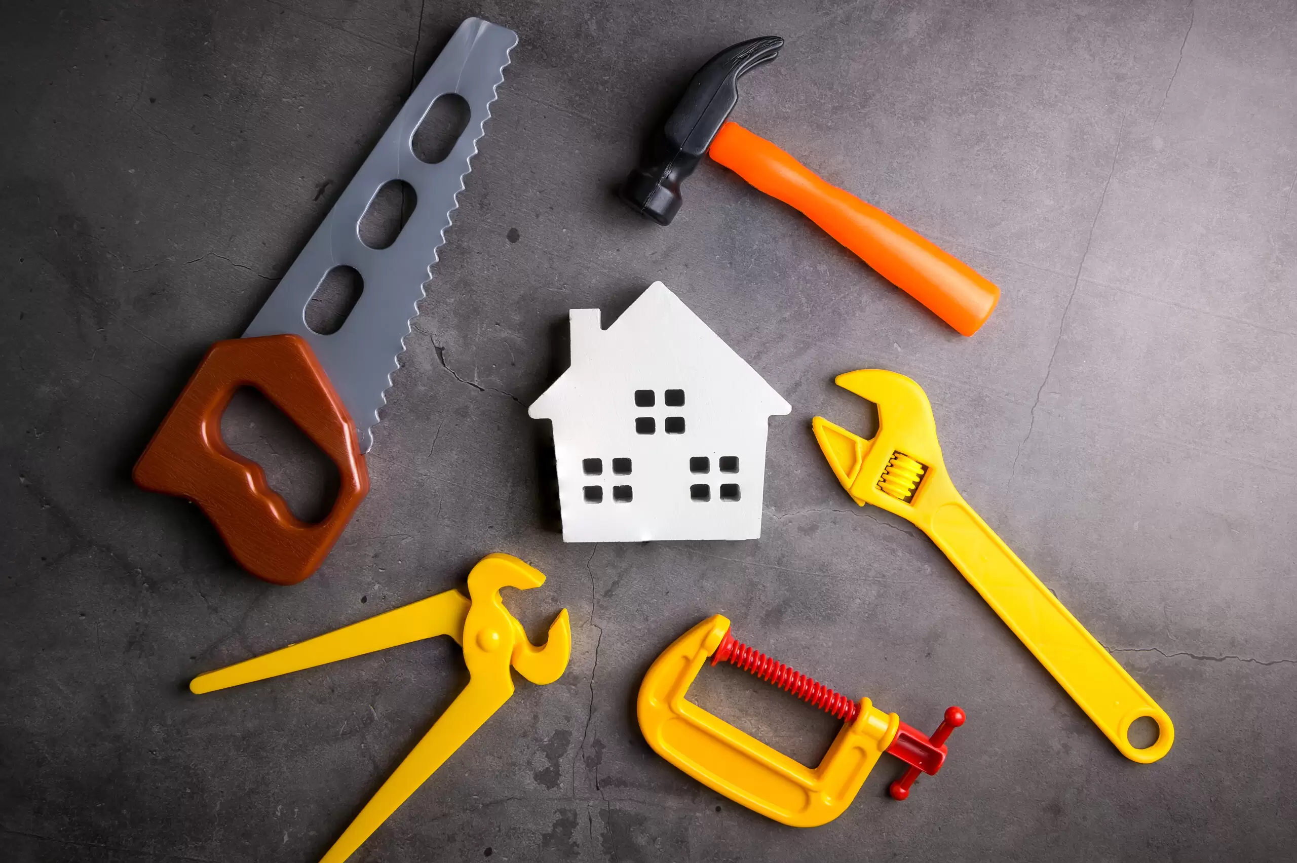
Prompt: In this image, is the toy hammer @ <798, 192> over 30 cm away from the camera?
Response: Yep

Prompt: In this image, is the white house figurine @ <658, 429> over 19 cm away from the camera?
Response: Yep

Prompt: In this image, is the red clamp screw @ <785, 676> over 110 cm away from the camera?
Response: Nope

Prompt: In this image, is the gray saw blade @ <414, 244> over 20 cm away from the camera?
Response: Yep

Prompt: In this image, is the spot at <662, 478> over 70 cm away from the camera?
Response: Nope

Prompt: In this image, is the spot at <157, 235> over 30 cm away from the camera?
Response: Yep

